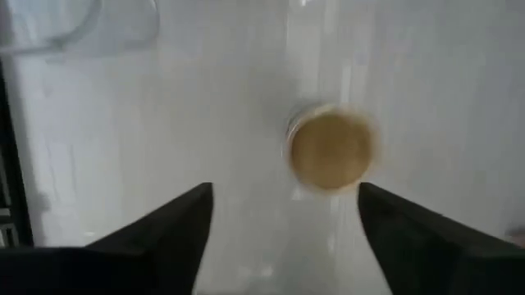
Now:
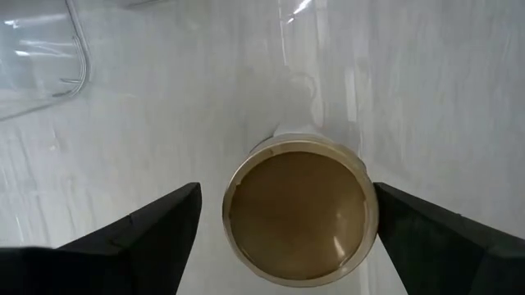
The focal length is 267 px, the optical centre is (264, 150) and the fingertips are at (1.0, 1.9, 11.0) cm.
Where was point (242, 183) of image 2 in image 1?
[299, 131]
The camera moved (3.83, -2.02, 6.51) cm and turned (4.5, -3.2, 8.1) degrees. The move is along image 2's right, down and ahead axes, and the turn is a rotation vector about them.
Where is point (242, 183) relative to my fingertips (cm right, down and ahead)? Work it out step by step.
Match in image 1: (299, 131)
Lens distortion: small
Without the rotation = (299, 131) rotated by (-4.5, 3.2, -8.1) degrees = (313, 146)
Disparity in x = 313 - 242 = 71 px
Pixels from centre = 313 - 264 = 49 px
Depth = (focal length * move right - pixels from centre * move ahead) / disparity = (267 * 3.83 - 49 * 6.51) / 71 = (1022.61 - 318.99) / 71 = 703.62 / 71 = 9.9 cm
Right of the camera = (x - centre x) * depth / focal length = (242 - 264) * 9.9 / 267 = -0.8 cm
Down from the camera = (y - centre y) * depth / focal length = (183 - 150) * 9.9 / 267 = 1.2 cm
From the fingertips = (right, down, depth) - fingertips = (-0.8, 1.2, 9.9) - (1.0, 1.9, 11.0) = (-1.8, -0.7, -1.1) cm
Between the fingers? yes
